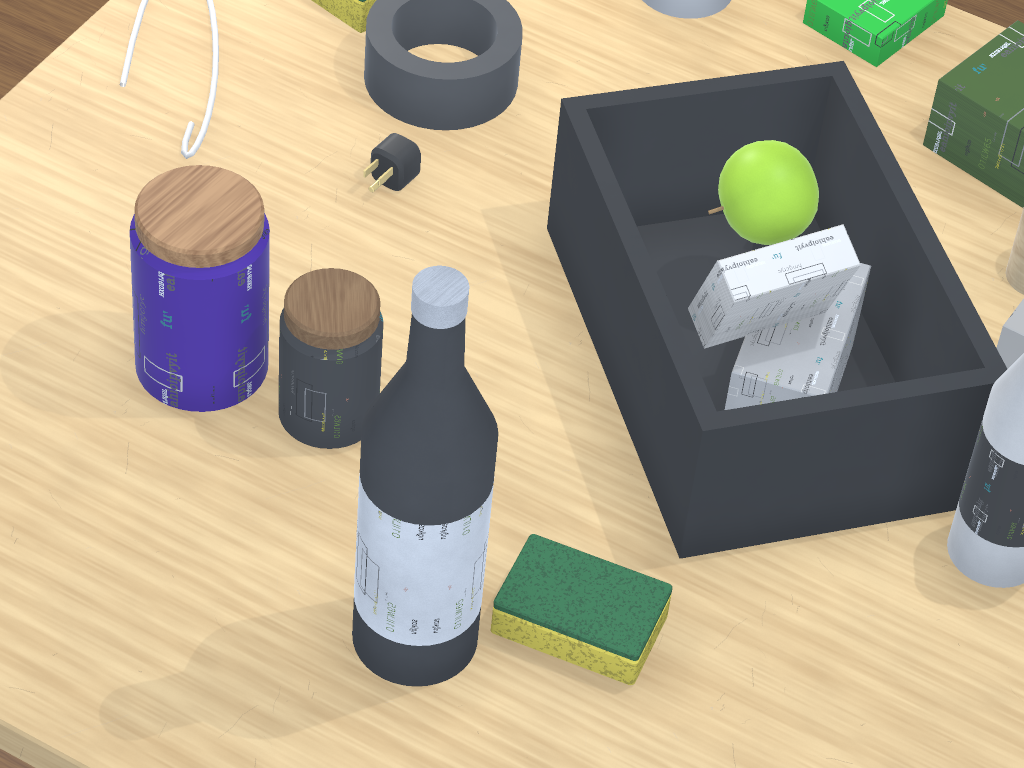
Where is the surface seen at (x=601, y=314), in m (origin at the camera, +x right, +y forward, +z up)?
(0.059, 1.828, 0.046)

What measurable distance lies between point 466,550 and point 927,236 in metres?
0.40

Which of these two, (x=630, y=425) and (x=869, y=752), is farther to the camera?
(x=630, y=425)

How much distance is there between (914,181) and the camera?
1.99 m

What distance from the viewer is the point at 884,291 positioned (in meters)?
1.84

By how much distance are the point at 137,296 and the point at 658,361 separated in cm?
32.7

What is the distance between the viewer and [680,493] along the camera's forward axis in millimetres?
1715

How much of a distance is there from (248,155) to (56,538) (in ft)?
1.20

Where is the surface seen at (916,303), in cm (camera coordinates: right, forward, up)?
(26.0, 179.4, 5.2)

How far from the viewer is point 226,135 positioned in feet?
6.47

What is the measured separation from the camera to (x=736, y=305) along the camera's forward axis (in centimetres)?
169.2

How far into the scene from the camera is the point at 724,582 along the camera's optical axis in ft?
5.67

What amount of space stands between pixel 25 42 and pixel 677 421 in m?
1.73

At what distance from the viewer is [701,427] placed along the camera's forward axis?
1653mm

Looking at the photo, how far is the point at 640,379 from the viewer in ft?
5.78

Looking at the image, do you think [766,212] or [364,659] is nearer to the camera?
[364,659]

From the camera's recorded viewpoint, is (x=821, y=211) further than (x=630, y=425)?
Yes
